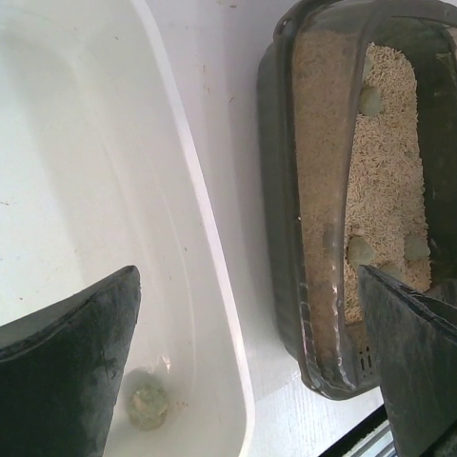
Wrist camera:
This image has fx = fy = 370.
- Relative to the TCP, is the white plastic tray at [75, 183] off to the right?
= no
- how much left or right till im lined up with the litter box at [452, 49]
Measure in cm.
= 21.4 to the right
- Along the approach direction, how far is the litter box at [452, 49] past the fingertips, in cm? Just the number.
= 30.9
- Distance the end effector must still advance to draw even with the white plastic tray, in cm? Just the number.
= 10.4
